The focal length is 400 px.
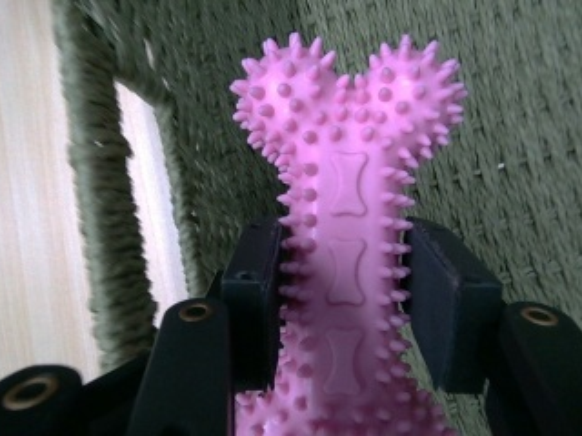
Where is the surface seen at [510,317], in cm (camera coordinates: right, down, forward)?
(3.6, 1.6, 6.3)

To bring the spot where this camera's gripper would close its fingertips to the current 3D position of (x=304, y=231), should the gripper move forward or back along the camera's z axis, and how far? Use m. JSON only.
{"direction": "back", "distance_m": 0.033}

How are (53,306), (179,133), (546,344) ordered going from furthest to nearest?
1. (53,306)
2. (179,133)
3. (546,344)

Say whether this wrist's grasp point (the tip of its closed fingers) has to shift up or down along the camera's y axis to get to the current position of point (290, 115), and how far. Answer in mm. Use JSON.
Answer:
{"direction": "up", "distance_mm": 27}

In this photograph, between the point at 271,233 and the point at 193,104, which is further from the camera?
the point at 193,104

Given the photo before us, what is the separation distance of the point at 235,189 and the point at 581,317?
17.0cm

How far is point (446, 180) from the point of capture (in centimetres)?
18.6

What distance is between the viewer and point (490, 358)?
0.224 ft

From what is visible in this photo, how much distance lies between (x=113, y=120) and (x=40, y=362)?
194mm

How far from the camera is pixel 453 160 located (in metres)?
0.19

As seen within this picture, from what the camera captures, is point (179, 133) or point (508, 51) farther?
point (508, 51)

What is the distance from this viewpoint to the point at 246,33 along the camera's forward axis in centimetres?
21.5

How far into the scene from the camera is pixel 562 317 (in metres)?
0.06

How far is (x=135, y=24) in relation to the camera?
0.14 m

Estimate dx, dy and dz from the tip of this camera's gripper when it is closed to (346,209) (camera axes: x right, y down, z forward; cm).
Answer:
(-0.2, -0.8, -3.6)

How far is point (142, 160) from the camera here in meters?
0.23

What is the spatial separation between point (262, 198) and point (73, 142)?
0.12m

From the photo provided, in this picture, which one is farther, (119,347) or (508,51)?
(508,51)

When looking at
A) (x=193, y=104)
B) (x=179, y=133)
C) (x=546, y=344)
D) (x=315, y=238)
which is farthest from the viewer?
(x=193, y=104)

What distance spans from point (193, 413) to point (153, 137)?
205 mm

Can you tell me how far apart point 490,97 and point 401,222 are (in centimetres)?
14.3

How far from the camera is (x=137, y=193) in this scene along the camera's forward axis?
227 mm

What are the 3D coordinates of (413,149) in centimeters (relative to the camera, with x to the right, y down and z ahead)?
(2.5, -1.4, 8.0)

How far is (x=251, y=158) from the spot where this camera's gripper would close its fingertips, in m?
0.11

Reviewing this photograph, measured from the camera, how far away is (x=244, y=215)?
0.668ft

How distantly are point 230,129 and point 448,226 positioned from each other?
0.12m

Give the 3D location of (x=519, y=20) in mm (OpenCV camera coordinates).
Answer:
(110, -95, 186)
